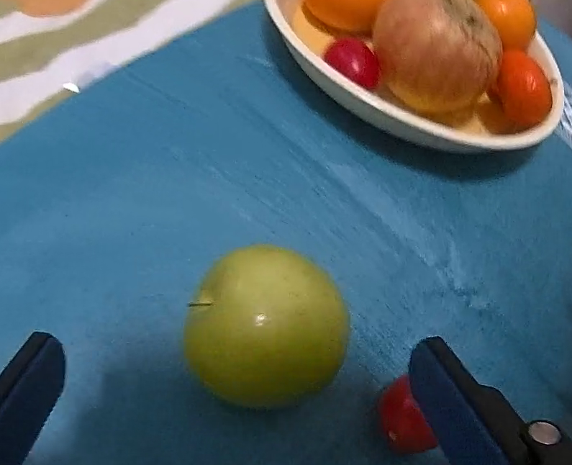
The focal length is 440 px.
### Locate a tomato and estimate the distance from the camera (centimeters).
<399, 423>, 14.5 centimetres

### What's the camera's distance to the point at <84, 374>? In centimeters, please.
15.2 centimetres, roughly.

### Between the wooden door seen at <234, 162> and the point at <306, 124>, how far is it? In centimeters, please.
There isn't a wooden door in this view.

